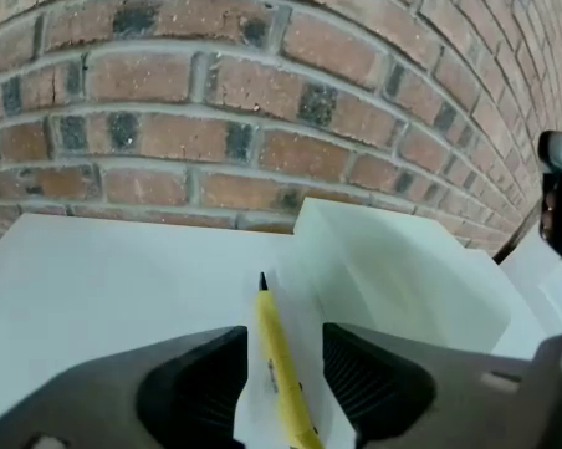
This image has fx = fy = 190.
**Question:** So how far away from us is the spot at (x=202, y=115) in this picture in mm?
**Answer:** 165 mm.

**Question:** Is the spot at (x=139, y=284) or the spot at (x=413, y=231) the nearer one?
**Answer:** The spot at (x=139, y=284).

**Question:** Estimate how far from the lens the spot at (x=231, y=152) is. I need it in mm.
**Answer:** 195 mm.

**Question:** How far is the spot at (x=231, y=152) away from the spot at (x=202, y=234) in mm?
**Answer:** 110 mm.

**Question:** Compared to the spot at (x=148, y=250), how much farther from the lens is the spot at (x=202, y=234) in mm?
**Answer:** 42 mm.

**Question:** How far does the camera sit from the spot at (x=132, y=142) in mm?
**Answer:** 161 mm.

